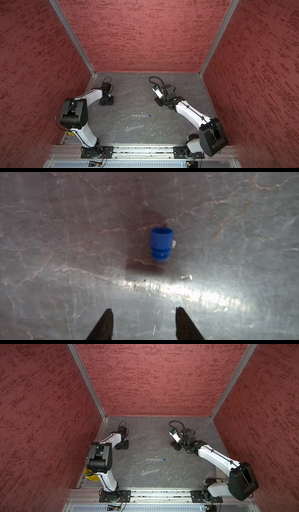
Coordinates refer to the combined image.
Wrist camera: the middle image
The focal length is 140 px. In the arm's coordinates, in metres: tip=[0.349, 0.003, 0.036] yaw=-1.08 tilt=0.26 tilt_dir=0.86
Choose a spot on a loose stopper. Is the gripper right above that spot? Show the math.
Loose stopper: at (162, 244)
Going straight down, the gripper lands at: (148, 292)
Offset right in the image ≈ 0.010 m
Offset up in the image ≈ 0.044 m
Image right, in the arm's axes = (cos(yaw), sin(yaw)) = (cos(-1.08), sin(-1.08)) = (0.471, -0.882)
Image up, in the arm's axes = (-sin(yaw), cos(yaw)) = (0.882, 0.471)
Move = offset right · image right + offset up · image up = 0.010 · (0.471, -0.882) + 0.044 · (0.882, 0.471) = (0.044, 0.012) m
Goal = tip + move = (0.349, 0.003) + (0.044, 0.012) = (0.393, 0.015) m
Distance to move = √(0.044² + 0.012²) = 0.046 m
Lined up (within 0.02 m)? 0.046 ≥ 0.02, so no
